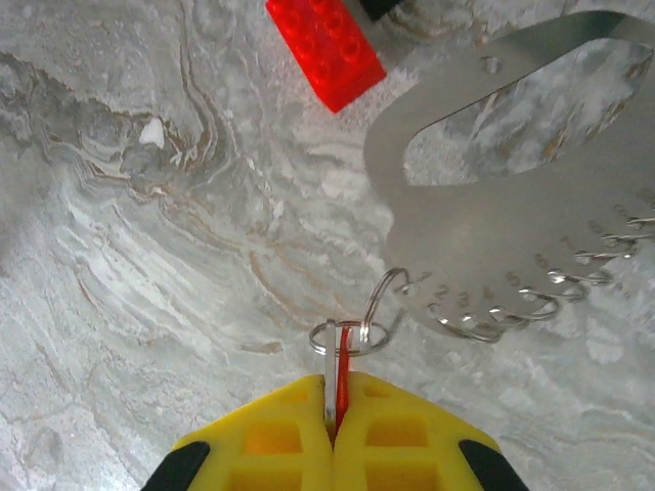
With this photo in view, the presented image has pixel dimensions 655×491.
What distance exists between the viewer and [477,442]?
0.207ft

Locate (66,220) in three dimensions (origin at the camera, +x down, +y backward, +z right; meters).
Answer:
(-0.017, -0.271, -0.180)

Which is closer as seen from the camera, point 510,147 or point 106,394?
point 510,147

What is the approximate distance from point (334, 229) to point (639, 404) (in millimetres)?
137

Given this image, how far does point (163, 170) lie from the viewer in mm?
240

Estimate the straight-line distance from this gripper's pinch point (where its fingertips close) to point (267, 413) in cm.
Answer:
2.4

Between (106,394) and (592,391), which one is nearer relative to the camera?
(592,391)

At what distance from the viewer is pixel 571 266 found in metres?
0.150

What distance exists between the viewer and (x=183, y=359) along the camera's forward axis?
0.222 metres

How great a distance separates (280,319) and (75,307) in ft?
0.507

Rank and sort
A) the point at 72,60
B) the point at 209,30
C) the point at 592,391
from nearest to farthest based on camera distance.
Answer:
the point at 592,391 → the point at 209,30 → the point at 72,60

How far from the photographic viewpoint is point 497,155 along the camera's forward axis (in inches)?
6.58

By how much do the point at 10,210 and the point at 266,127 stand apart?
8.82 inches

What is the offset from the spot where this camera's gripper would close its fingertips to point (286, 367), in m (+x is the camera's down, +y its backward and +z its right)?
(0.025, -0.105, -0.022)

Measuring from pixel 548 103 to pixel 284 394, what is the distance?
154 millimetres

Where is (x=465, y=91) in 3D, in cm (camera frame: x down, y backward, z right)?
(-6.8, -17.5, 6.0)

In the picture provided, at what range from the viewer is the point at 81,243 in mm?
263

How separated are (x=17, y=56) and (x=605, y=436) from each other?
1.433ft

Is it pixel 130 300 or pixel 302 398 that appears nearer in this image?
pixel 302 398

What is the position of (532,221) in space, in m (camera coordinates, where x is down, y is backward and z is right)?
(-0.010, -0.156, 0.080)

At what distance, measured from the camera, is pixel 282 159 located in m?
0.208

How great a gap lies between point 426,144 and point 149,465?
230 millimetres

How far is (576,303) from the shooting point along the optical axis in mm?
152

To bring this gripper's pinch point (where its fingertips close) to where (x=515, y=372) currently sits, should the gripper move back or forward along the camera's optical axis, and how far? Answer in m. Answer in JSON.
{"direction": "forward", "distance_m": 0.065}

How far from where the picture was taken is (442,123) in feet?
0.581

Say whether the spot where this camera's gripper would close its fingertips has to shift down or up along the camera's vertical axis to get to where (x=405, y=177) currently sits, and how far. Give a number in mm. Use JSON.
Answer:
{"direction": "up", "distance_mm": 67}

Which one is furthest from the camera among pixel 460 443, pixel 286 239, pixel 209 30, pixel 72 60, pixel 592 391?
pixel 72 60
